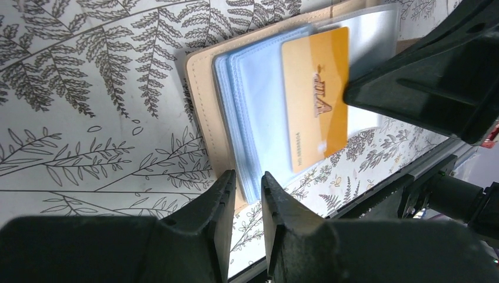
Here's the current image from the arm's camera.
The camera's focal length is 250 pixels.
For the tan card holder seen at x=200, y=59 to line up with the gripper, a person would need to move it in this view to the right.
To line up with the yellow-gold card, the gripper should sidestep right.
